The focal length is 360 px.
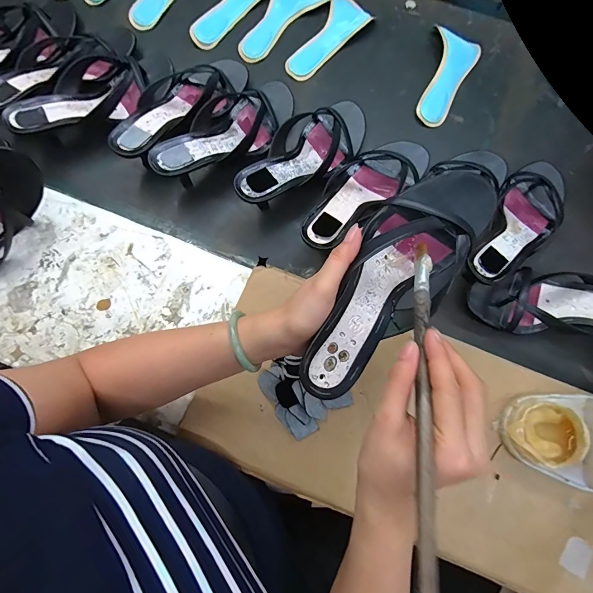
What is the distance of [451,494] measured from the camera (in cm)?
42.0

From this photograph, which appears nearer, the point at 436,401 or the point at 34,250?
the point at 436,401

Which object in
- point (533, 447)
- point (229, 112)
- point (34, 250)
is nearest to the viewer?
point (533, 447)

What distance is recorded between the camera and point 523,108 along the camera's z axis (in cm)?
59.7

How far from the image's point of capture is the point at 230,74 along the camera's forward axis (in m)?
0.580

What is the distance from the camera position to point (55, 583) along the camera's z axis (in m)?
0.175

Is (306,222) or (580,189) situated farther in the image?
(580,189)

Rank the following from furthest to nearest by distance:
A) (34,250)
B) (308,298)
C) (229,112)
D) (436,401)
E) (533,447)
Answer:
(229,112) → (34,250) → (533,447) → (308,298) → (436,401)

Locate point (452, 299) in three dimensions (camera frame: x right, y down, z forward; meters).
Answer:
(0.226, 0.004, 0.516)

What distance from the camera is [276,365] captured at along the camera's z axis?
0.438m

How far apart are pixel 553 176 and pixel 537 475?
42.7 centimetres

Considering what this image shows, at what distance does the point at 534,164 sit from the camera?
1.795 ft

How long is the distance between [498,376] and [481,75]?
0.510m

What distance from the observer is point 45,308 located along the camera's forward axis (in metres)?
0.463

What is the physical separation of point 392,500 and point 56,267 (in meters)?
0.485

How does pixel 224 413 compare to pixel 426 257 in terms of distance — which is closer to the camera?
pixel 426 257

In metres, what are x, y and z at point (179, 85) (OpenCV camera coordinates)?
(-0.186, -0.336, 0.568)

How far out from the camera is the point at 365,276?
329 mm

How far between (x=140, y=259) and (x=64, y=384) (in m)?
0.214

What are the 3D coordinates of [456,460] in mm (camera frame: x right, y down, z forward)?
(96, 99, 215)

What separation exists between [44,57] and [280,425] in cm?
67.5

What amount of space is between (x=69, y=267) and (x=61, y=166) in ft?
0.602

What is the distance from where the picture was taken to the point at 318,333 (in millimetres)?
303
